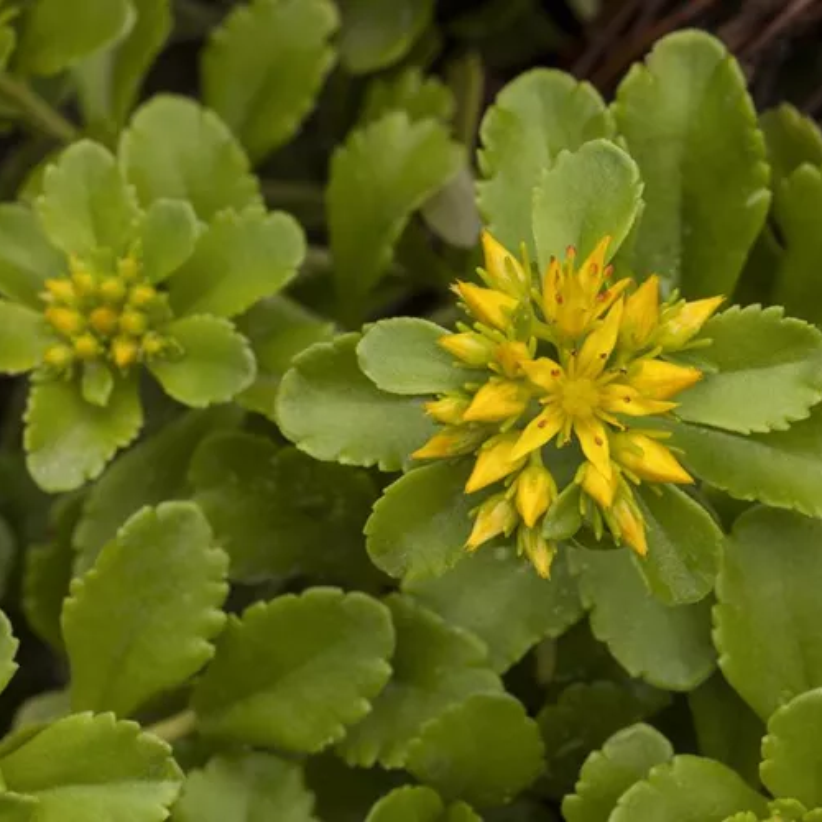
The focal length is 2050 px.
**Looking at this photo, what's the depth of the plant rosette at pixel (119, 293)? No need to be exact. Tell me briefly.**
About 12 inches.

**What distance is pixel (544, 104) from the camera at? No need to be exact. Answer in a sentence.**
It's 11 inches away.

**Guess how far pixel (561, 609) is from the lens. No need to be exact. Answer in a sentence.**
The depth is 11 inches.

